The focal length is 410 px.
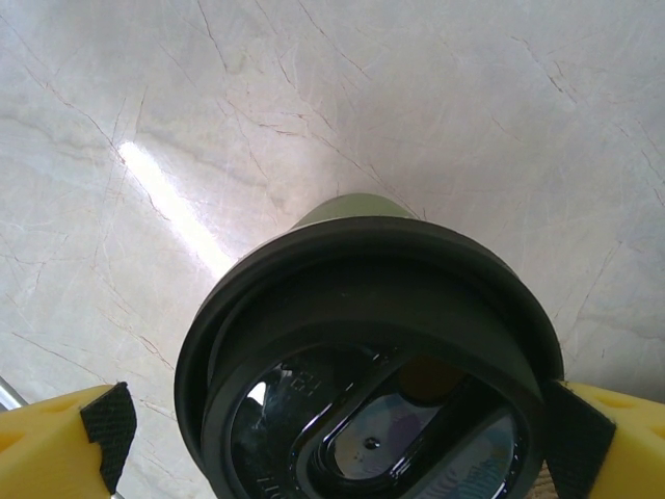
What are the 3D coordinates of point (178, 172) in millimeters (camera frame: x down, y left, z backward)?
(-38, 72, -196)

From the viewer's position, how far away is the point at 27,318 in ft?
0.745

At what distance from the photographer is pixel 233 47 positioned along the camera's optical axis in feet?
0.582

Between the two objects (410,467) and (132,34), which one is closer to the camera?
(410,467)

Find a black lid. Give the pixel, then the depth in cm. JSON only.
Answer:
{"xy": [369, 353], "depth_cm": 8.4}

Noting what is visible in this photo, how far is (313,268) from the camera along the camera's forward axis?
93 millimetres

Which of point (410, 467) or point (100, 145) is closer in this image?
point (410, 467)

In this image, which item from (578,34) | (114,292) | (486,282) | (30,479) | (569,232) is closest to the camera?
(30,479)

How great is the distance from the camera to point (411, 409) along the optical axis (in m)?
0.092

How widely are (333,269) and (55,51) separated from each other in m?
0.181

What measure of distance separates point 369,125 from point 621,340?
0.168m

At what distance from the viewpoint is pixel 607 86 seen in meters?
0.172

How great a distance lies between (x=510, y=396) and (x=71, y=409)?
8.6 cm

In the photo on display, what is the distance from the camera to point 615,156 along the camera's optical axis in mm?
180

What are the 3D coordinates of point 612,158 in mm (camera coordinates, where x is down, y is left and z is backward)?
(-41, -127, -180)

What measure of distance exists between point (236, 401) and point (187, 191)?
13.6 cm

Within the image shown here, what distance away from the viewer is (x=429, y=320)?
0.264ft

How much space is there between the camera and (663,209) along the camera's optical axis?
7.30 inches
